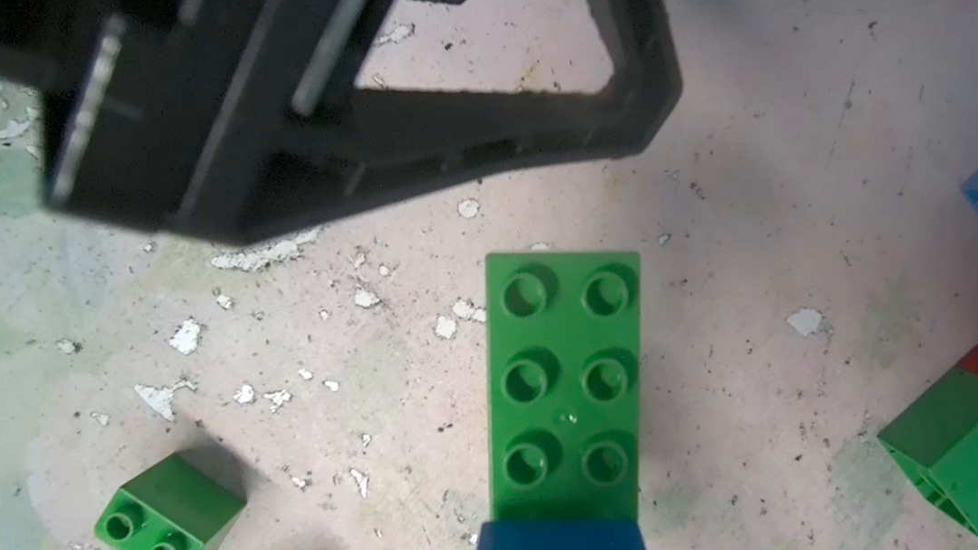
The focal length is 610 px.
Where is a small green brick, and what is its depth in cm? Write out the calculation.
Pixel: (564, 300)
Opposite edges: (490, 386), (639, 386)
Size in pixels = 639 − 490 = 149 px
True size ≈ 2.9 cm
Distance = focal length × true size ÷ size in pixels = 610 × 2.9 ÷ 149 = 11.9 cm
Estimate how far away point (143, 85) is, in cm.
6.2
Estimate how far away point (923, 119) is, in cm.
22.1
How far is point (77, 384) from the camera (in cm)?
21.8
